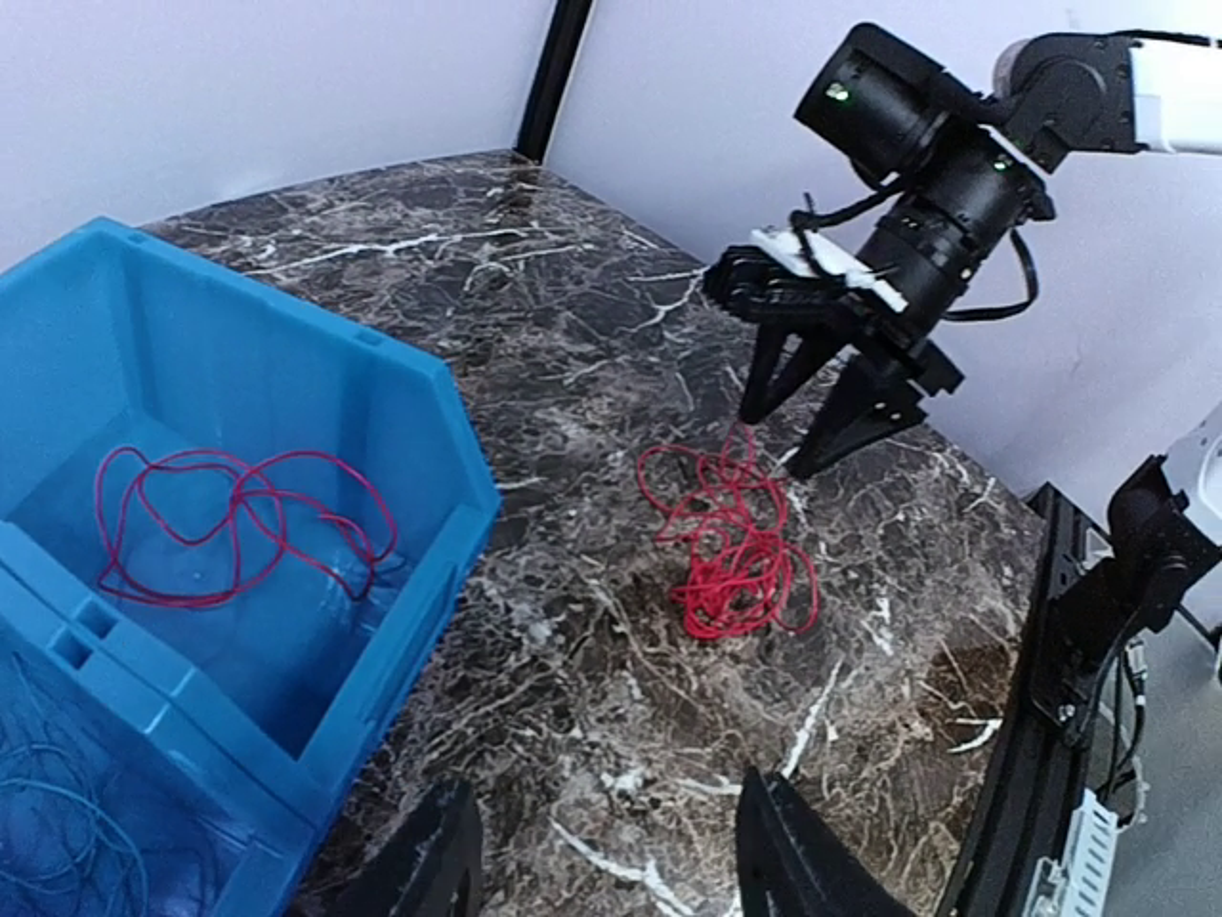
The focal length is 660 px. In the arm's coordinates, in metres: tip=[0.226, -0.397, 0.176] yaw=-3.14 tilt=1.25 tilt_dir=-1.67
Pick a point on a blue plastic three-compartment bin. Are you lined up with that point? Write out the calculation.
Blue plastic three-compartment bin: pixel (205, 744)
Spot straight below the gripper: below the picture
Offset right in the picture: about -0.084 m
Offset up in the picture: about 0.017 m
Picture right, in the arm's axes = (cos(yaw), sin(yaw)) = (cos(-3.14), sin(-3.14)) = (-1.000, -0.002)
Picture up, in the arm's axes = (-sin(yaw), cos(yaw)) = (0.002, -1.000)
Move = offset right * picture right + offset up * picture up = -0.084 * (-1.000, -0.002) + 0.017 * (0.002, -1.000) = (0.084, -0.017) m
New position = tip + move = (0.226, -0.397) + (0.084, -0.017) = (0.310, -0.414) m
Length of the move = sqrt(0.084^2 + (-0.017)^2) = 0.086 m
Lined up (within 0.02 m)? 0.086 >= 0.02, so no
